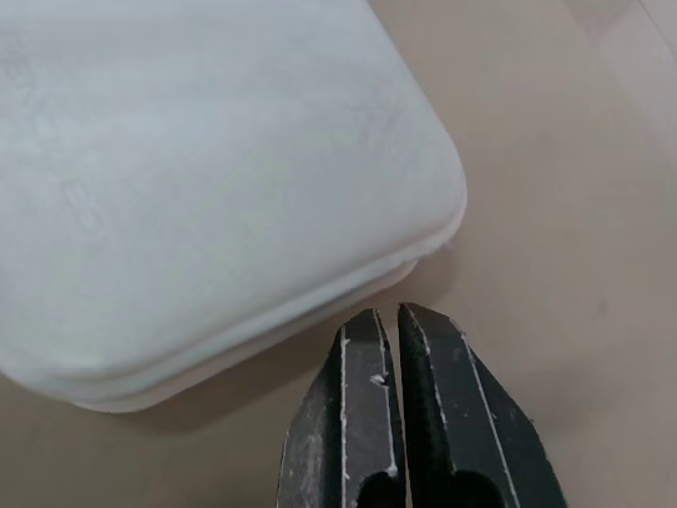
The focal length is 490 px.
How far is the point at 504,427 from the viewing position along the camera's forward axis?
63 mm

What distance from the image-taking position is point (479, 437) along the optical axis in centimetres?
6.1

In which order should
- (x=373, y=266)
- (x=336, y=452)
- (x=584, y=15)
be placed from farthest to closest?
(x=584, y=15), (x=373, y=266), (x=336, y=452)

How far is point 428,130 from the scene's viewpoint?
99 mm

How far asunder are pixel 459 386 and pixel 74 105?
0.08m

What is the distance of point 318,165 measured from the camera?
0.295 feet

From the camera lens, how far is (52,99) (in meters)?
0.09

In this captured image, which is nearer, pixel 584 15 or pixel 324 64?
pixel 324 64

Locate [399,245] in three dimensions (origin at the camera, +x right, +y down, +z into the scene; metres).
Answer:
(0.011, -0.002, 0.090)

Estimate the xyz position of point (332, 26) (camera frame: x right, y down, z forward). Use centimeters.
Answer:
(-0.1, -4.8, 10.5)

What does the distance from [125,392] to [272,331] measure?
26mm

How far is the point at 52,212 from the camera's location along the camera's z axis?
3.05 inches

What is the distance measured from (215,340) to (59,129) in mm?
45

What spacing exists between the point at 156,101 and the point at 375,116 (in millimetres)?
41

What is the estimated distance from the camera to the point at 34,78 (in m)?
0.09

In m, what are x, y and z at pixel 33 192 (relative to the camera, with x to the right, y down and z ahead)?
(-0.049, -0.010, 0.079)

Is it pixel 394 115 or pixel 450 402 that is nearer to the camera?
pixel 450 402

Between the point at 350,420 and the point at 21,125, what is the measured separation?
0.07 meters

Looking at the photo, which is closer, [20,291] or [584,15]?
[20,291]

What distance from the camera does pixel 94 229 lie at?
0.08 meters

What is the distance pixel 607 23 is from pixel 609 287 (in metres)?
0.10

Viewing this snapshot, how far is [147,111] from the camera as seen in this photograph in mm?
90

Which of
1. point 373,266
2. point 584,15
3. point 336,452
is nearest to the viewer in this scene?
point 336,452
